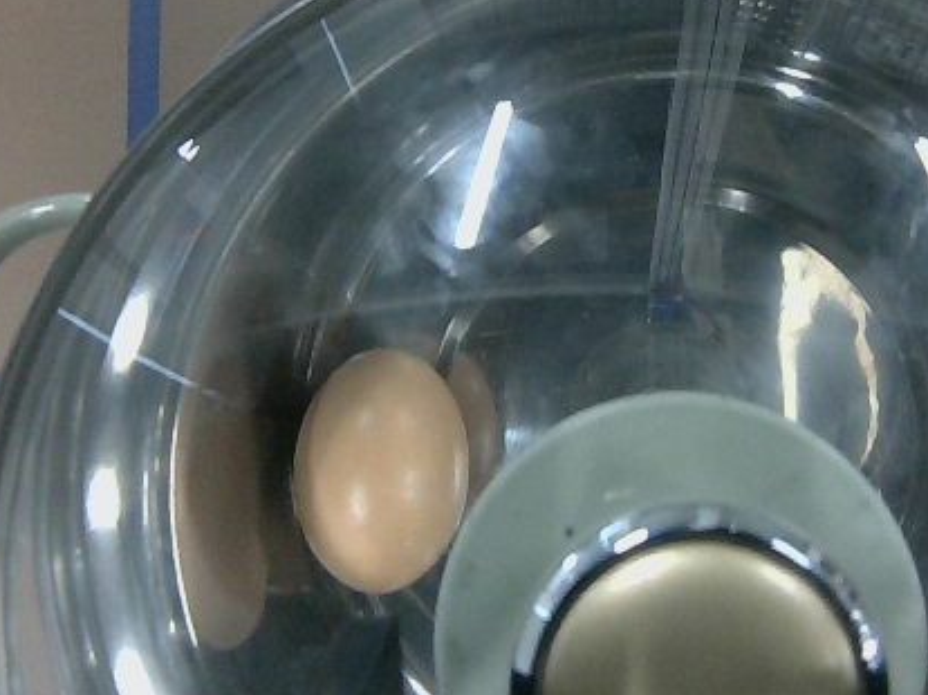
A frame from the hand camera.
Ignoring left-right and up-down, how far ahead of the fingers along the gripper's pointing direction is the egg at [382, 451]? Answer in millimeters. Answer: Approx. 86 mm.
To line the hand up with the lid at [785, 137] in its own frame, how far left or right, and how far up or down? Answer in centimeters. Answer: Right: 3.8 cm, up: 8.0 cm.
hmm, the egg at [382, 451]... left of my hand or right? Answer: Left.
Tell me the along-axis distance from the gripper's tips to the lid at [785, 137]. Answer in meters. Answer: Approx. 0.107 m.
